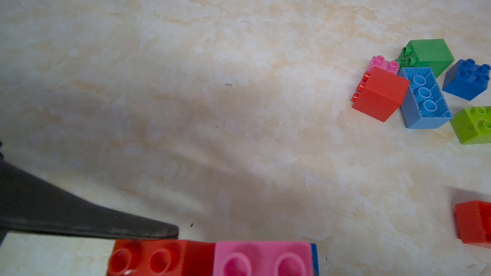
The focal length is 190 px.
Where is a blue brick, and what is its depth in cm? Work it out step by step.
Position in the image: (424, 108)
Edge pixels: (410, 67), (431, 128)
Size in the image = √((431 - 410)² + (128 - 67)²) = 65 px
Real size ≈ 6.9 cm
Depth = focal length · real size / size in the image = 190 · 6.9 / 65 = 20.2 cm
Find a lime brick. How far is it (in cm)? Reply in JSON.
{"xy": [480, 127], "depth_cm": 18.7}
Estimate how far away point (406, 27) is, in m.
0.272
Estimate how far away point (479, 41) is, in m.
0.260
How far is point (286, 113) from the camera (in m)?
0.221
